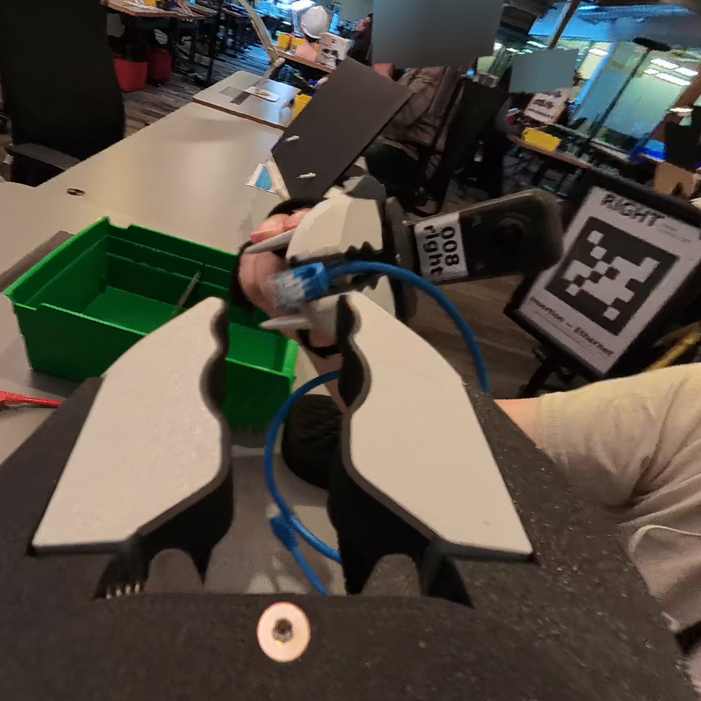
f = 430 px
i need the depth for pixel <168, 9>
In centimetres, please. About 400.9 centimetres.
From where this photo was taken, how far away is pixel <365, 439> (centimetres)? About 8.1 centimetres.
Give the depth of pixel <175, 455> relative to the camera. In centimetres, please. About 7.2 centimetres.
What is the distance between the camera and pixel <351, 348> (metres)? About 0.104 metres.
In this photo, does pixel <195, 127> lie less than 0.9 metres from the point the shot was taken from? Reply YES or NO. NO.
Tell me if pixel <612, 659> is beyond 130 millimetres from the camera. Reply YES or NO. NO.
